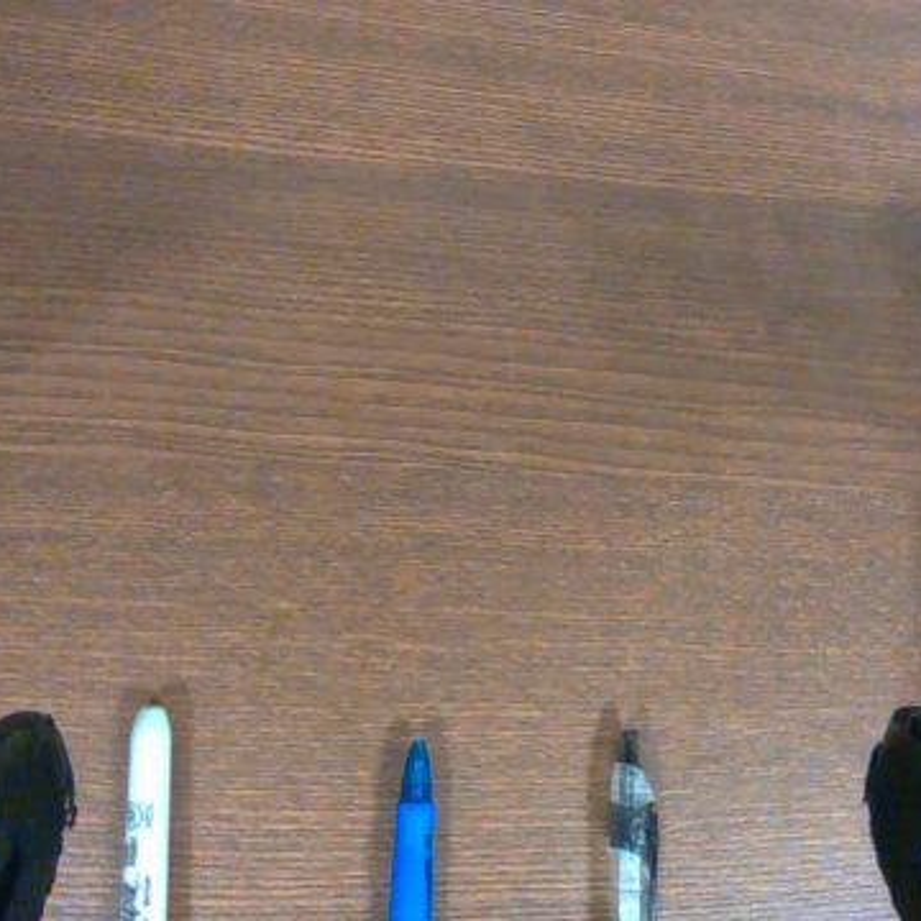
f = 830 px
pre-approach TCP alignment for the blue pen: left by 1.9cm and down by 11.8cm
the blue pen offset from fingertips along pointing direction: 9.3cm
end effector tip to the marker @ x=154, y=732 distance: 16.9cm
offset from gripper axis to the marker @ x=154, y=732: left by 9.2cm and down by 9.8cm
